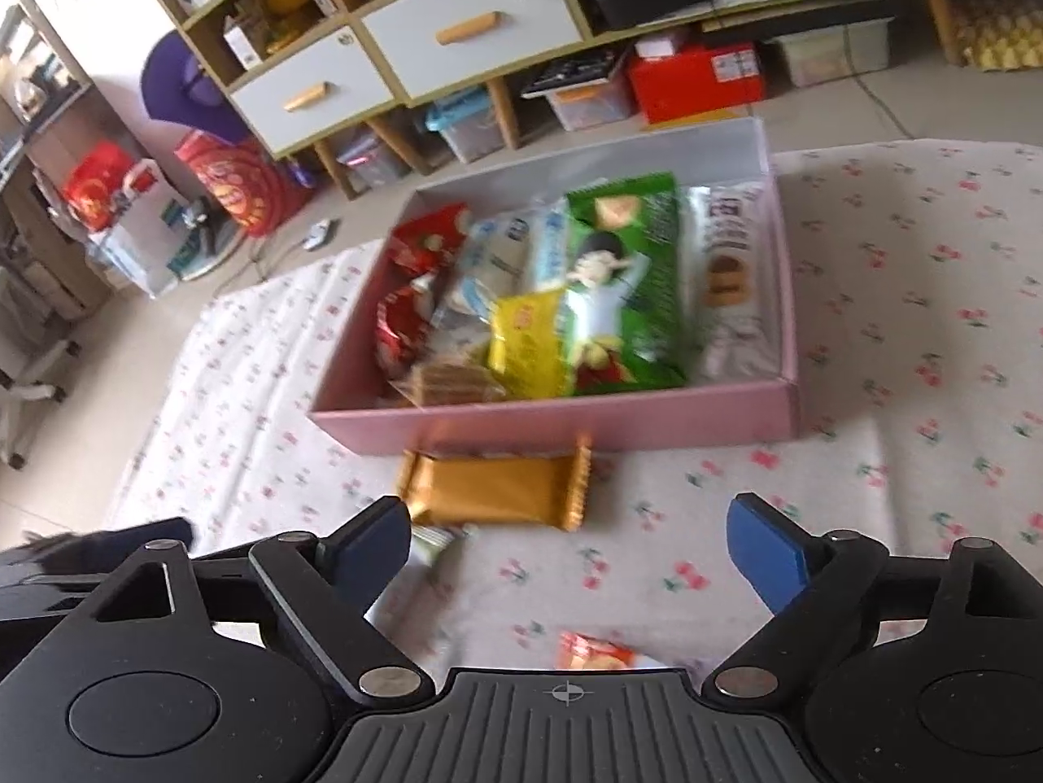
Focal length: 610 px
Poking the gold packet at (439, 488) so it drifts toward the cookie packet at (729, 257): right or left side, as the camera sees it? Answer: left
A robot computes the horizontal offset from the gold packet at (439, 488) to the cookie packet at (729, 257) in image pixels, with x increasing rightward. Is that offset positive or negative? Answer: positive
